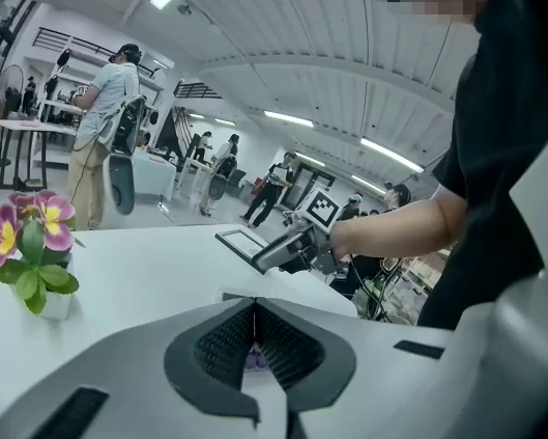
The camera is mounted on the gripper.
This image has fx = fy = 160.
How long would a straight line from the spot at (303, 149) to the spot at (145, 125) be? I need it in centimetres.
428

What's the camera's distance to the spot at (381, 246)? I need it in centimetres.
30

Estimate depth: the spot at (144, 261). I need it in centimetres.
25

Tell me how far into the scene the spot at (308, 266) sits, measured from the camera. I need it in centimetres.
32

